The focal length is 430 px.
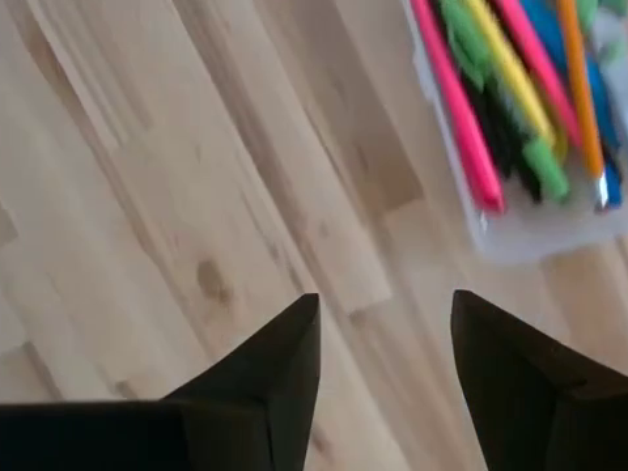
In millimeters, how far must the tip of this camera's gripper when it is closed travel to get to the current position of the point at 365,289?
164

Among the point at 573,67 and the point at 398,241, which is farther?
the point at 398,241

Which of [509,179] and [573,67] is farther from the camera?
[509,179]

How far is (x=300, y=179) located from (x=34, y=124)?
18.8cm

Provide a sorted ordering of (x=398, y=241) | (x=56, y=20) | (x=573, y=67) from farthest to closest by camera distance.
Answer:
(x=56, y=20) > (x=398, y=241) > (x=573, y=67)

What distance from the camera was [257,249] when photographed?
0.28 metres

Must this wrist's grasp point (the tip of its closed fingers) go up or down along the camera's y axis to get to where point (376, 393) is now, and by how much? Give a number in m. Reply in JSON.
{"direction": "down", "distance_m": 0.087}

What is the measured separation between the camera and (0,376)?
1.126 ft

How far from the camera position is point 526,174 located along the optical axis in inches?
8.95

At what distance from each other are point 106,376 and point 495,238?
11.41 inches

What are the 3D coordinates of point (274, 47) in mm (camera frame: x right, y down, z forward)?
(-24, -113, 257)

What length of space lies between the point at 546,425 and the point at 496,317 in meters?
0.03

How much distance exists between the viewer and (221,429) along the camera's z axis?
43mm

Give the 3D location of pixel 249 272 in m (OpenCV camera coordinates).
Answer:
(-0.042, 0.025, 0.285)

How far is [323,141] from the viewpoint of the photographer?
10.24 inches

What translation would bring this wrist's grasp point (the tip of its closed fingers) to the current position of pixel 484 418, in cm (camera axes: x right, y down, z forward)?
(1.5, 1.8, -2.7)

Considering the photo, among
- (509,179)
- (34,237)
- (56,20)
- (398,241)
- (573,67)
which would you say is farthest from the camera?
(34,237)

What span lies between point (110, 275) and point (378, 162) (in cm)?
20.2

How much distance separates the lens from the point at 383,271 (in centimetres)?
26.5

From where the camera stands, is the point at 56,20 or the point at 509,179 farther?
the point at 56,20

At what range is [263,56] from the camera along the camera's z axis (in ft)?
0.85

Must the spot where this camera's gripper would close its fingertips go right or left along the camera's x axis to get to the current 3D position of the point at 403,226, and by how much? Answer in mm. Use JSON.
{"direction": "right", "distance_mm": 37}

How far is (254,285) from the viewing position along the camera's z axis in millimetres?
286

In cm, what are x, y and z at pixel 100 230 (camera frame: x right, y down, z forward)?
(-14.7, -0.3, 30.3)

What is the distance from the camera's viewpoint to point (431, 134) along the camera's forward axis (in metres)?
0.25

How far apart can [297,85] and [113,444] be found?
246 millimetres

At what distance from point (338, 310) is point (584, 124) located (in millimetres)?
176
